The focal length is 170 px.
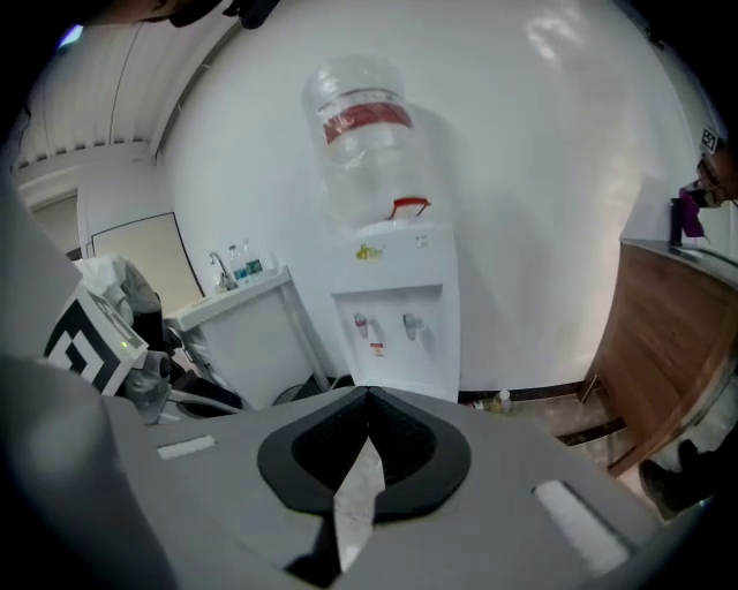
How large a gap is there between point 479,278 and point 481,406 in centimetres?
60.8

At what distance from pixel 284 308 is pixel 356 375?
540 millimetres

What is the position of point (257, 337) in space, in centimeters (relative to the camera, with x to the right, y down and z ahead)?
(-48.0, 17.2, 65.7)

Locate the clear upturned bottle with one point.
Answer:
(363, 140)

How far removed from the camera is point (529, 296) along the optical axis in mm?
460

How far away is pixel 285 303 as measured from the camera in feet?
2.65

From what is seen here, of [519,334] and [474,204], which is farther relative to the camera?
[519,334]

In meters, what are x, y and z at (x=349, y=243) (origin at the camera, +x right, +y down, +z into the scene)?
(-0.038, -0.098, 0.313)

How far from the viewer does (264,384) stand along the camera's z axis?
0.65 meters

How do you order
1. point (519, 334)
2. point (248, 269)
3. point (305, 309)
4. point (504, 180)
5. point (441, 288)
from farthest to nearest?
1. point (305, 309)
2. point (248, 269)
3. point (519, 334)
4. point (504, 180)
5. point (441, 288)

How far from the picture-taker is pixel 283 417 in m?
0.06

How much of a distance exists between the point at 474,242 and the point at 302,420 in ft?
1.89

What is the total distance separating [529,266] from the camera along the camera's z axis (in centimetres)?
42.7

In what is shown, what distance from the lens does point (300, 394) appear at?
0.84 metres

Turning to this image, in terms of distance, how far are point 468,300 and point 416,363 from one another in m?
0.31

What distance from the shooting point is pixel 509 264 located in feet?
1.49

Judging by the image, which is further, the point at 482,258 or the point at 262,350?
the point at 262,350

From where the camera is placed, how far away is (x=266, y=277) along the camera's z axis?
70.3 centimetres
